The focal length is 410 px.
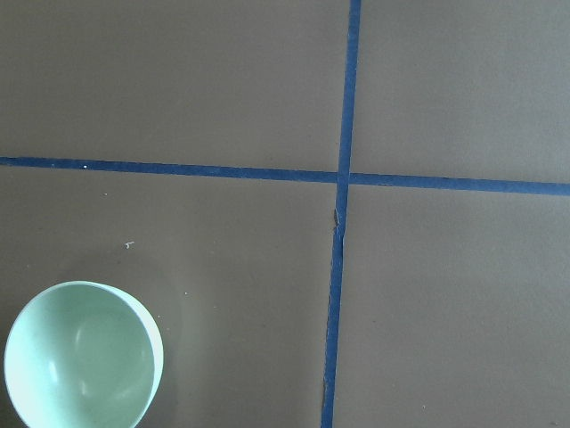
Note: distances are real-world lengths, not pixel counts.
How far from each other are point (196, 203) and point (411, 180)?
196 millimetres

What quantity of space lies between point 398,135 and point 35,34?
37.7cm

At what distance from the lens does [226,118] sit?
387 mm

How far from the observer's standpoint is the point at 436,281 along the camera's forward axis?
35.4 cm

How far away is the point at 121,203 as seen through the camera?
39.6cm

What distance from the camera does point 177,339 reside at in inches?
15.05

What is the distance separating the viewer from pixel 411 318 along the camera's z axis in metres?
0.355

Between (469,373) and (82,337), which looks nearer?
(469,373)

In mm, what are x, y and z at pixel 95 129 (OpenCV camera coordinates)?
(-187, -81, 404)

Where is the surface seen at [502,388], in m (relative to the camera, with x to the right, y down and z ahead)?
(0.180, 0.146, 0.342)

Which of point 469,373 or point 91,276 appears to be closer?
point 469,373

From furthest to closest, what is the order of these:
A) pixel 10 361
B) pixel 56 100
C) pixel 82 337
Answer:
pixel 56 100
pixel 82 337
pixel 10 361

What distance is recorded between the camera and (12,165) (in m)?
0.414

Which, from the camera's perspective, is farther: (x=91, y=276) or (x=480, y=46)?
(x=91, y=276)

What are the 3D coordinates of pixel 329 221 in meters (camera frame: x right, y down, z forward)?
(0.038, 0.008, 0.369)

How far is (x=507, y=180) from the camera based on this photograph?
1.150 ft

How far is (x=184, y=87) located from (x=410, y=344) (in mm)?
311

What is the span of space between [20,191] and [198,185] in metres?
0.184

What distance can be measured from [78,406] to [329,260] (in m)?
0.261

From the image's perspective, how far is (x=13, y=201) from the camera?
0.411 m

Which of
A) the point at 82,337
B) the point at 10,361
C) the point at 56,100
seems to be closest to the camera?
the point at 10,361

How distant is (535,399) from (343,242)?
7.99 inches

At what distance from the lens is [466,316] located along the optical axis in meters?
0.349
